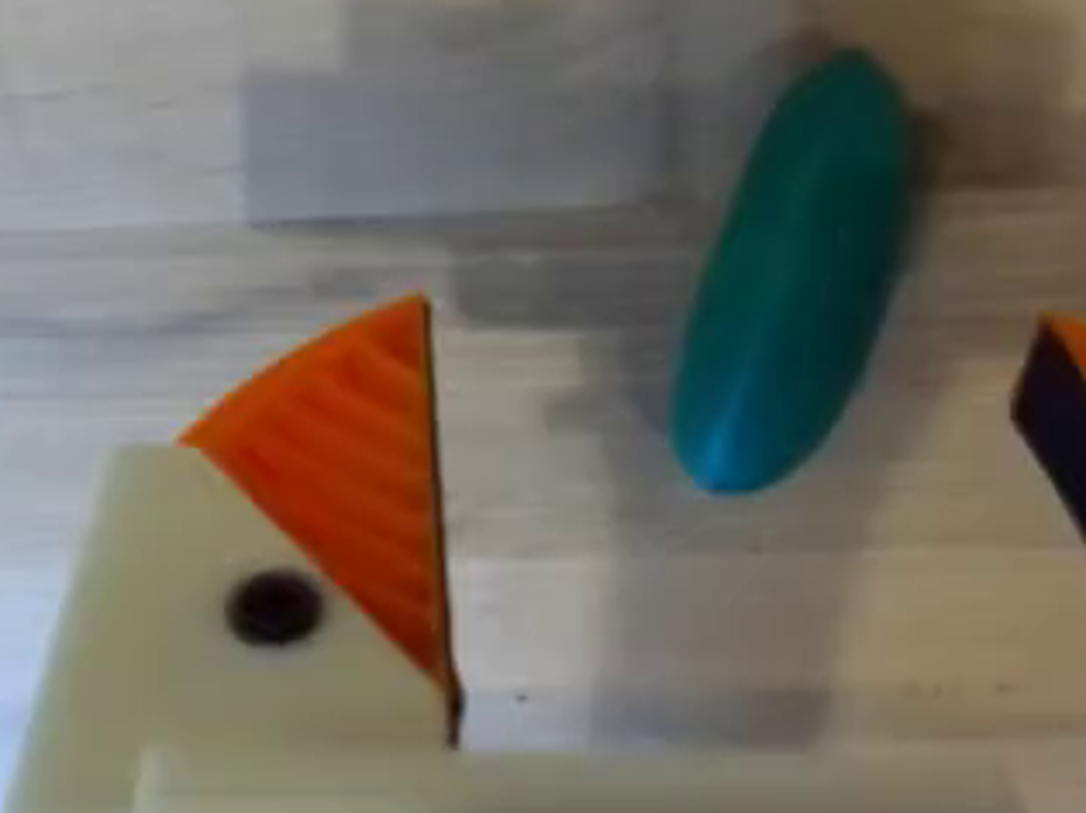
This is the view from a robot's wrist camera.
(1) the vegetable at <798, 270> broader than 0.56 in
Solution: Yep.
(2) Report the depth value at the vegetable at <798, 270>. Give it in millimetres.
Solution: Maybe 213 mm.
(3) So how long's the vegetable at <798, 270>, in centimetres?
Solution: around 8.7 cm
